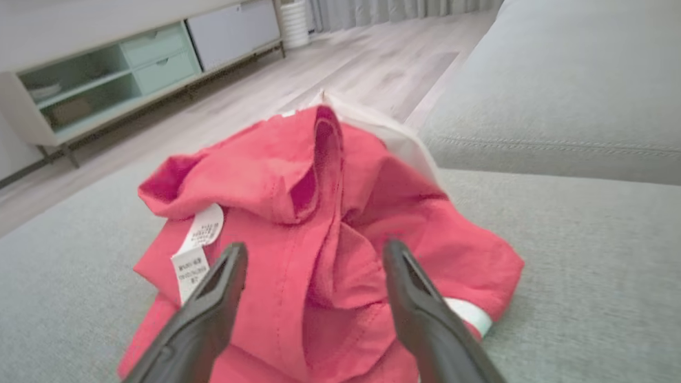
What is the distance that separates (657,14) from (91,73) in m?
2.32

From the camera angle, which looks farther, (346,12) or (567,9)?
(346,12)

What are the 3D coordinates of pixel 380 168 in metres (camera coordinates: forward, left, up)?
(0.192, -0.022, 0.012)

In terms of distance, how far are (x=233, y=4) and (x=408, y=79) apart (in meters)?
1.39

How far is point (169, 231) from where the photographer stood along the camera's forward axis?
0.626ft

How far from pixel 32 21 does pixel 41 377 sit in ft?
7.41

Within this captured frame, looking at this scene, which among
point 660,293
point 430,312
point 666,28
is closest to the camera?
point 430,312

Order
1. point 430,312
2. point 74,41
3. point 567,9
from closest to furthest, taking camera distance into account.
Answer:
point 430,312, point 567,9, point 74,41

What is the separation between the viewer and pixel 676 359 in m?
0.14

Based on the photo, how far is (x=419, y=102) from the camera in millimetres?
1520

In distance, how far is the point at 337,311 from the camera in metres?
0.15

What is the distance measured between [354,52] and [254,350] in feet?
8.89

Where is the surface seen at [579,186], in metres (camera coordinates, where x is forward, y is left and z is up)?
(0.279, -0.185, 0.003)

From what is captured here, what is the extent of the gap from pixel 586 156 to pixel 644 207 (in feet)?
0.59

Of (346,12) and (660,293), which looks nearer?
(660,293)

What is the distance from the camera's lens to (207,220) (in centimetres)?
17.6

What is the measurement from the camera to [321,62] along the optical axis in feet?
8.35

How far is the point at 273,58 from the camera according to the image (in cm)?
303.2

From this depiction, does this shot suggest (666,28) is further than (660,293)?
Yes

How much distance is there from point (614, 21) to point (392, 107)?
0.90m

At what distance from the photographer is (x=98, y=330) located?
205 mm

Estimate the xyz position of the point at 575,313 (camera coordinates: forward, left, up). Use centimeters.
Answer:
(16.8, -11.4, -6.0)

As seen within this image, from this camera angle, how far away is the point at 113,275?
25.3 centimetres
